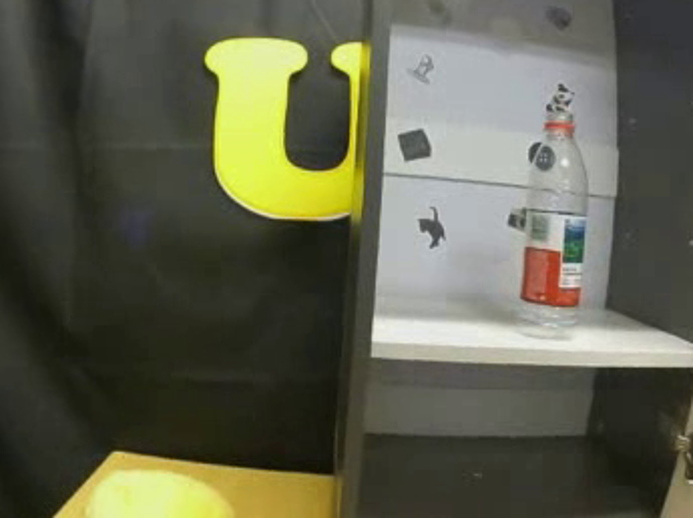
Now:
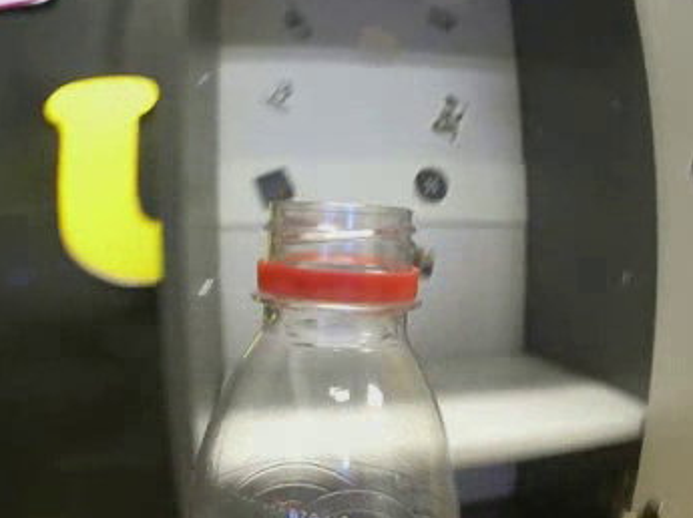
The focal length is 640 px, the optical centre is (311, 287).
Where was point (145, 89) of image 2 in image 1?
[297, 51]
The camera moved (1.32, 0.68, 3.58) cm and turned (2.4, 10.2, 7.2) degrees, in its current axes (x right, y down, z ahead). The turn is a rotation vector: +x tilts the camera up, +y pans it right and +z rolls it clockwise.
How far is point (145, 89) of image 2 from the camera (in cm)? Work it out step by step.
Match in image 1: (297, 51)
Lens distortion: too large to triangulate
Depth by eye ≈ 83.0 cm
